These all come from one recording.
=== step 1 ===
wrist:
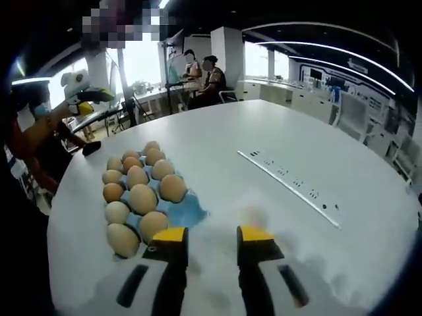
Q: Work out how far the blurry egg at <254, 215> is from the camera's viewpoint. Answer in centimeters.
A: approximately 15.5 cm
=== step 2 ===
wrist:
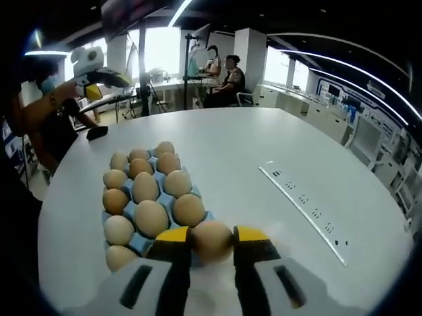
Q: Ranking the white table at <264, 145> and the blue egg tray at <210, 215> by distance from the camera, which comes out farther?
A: the white table
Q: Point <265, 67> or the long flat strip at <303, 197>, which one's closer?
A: the long flat strip at <303, 197>
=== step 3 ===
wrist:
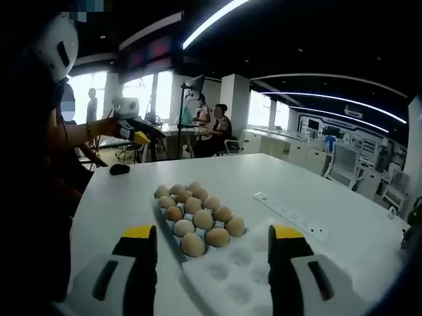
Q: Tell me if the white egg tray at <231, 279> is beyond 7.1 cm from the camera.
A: yes
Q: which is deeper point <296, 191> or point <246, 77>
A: point <246, 77>
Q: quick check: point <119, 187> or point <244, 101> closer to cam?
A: point <119, 187>
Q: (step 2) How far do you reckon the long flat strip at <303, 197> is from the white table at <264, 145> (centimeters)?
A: approximately 19.7 cm
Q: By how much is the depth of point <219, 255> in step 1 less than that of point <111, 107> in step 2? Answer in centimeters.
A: 300.7 cm
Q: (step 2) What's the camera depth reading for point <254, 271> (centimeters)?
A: approximately 4.8 cm
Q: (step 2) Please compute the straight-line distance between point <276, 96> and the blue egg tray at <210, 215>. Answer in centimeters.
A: approximately 299.9 cm
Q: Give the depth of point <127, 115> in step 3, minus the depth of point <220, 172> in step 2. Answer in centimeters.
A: 10.2 cm
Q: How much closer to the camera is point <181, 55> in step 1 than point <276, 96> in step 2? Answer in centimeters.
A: 115.4 cm
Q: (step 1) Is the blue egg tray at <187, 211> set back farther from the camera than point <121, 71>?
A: no
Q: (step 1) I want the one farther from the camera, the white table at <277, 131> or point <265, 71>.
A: point <265, 71>
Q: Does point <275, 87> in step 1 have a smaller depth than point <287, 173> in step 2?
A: no
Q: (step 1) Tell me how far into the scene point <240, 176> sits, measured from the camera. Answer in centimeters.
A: approximately 25.8 cm
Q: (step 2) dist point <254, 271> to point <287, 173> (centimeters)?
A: approximately 27.9 cm
